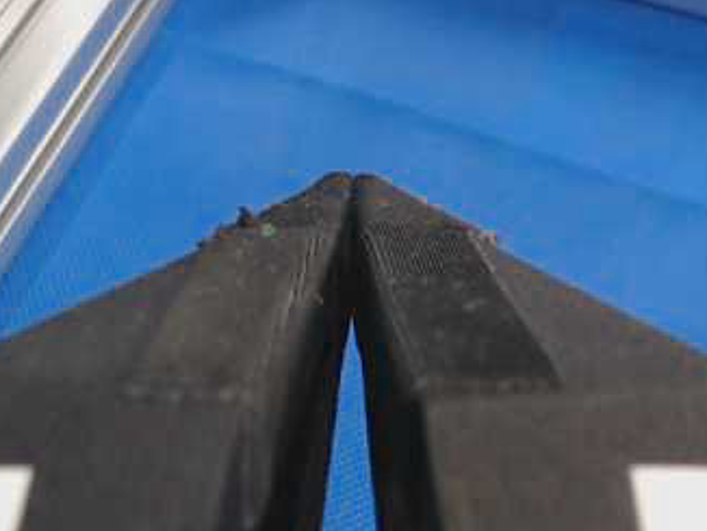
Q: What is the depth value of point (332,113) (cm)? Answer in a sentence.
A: That's 29.6 cm.
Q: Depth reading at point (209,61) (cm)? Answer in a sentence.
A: That's 30.3 cm.
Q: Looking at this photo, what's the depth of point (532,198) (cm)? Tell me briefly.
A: Depth: 28.7 cm.
